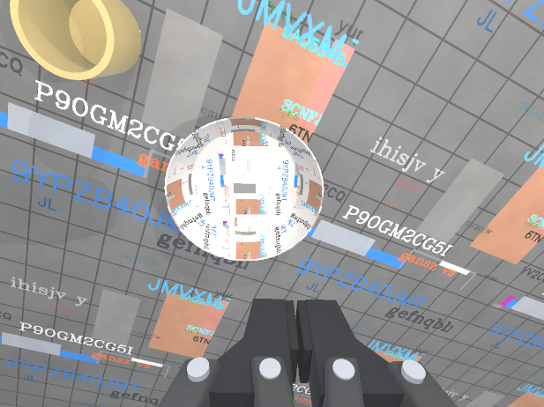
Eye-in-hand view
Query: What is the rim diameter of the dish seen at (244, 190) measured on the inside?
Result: 13.5 centimeters.
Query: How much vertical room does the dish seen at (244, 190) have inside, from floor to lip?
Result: 2.7 centimeters.
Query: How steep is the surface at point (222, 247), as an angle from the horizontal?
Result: 63°.
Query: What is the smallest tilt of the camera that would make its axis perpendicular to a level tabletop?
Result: 27°.
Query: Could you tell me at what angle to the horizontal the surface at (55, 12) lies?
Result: 88°.
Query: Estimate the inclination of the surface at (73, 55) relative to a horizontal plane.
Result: 88°.
